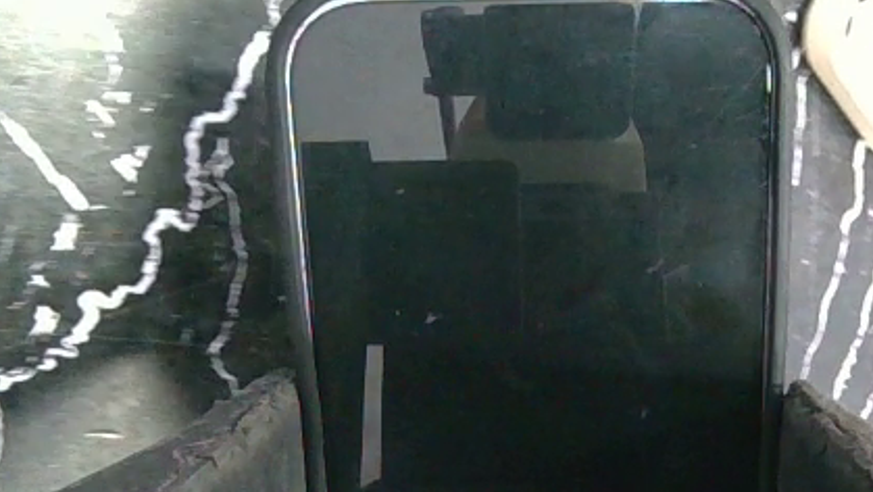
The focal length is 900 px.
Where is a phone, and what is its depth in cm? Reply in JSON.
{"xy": [532, 111], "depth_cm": 13.0}
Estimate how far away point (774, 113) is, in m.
0.130
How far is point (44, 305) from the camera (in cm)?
14.7
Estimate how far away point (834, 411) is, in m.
0.125
